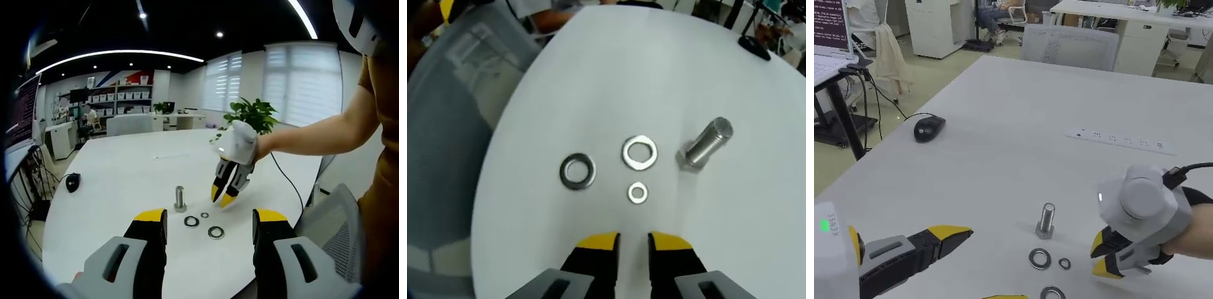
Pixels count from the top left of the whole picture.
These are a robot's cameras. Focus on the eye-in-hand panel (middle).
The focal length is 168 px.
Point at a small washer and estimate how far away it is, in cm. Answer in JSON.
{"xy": [637, 193], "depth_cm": 14.9}
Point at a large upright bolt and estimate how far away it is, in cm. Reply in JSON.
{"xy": [705, 144], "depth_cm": 11.8}
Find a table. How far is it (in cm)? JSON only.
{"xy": [606, 60], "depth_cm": 21.0}
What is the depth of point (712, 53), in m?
0.237
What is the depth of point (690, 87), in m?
0.198
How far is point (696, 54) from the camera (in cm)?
23.0
